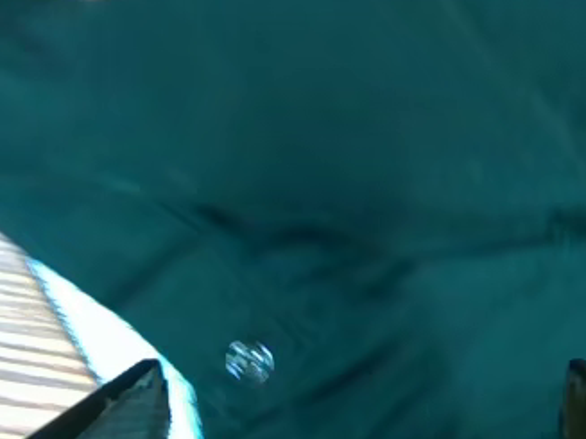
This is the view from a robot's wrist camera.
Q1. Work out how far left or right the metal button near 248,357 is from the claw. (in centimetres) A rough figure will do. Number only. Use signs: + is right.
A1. -5

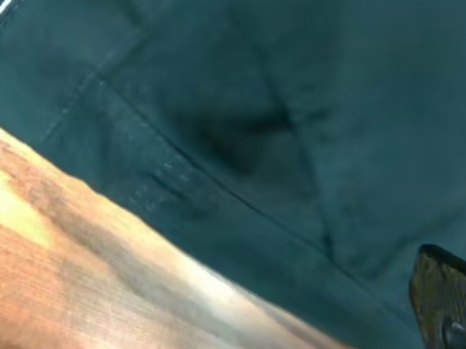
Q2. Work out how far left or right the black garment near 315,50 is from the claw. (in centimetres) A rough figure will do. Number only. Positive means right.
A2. 4

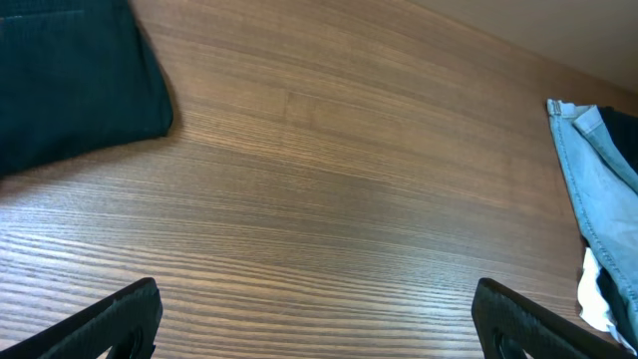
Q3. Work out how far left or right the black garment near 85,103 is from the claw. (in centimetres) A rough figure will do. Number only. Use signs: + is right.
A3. -21

